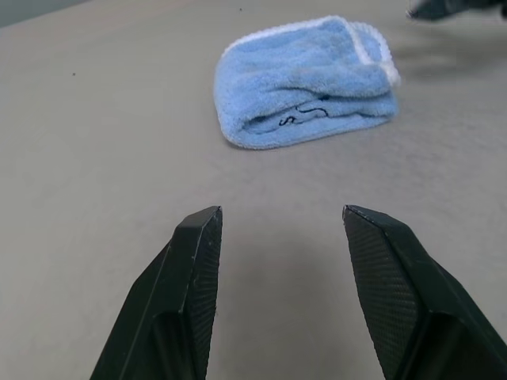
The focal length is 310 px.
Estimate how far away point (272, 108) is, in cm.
21.2
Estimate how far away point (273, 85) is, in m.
0.212
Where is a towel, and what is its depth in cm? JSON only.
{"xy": [304, 81], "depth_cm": 21.0}
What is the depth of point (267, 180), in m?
0.212
